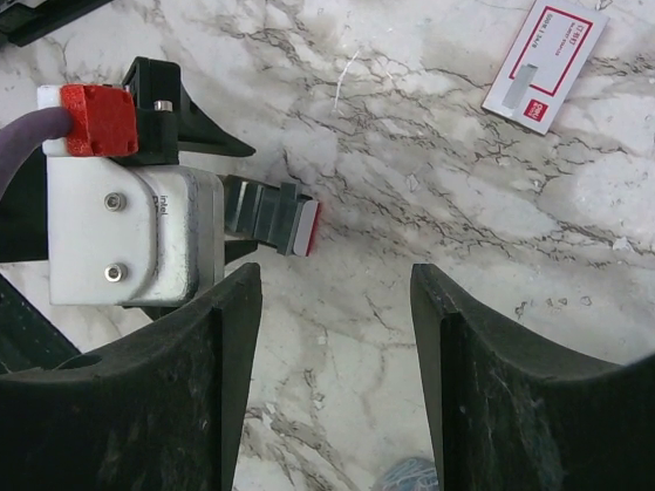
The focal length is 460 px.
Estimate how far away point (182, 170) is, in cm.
13.3
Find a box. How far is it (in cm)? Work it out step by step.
Position in the image: (540, 68)
Edge pixels: (514, 120), (574, 5)
Apparent size = sqrt((574 - 514)**2 + (120 - 5)**2) = 130 px
Physical size ~ 6.8 cm
Depth = focal length * physical size / apparent size = 460 * 6.8 / 130 = 24.1 cm
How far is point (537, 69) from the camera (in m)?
0.253
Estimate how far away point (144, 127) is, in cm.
13.1
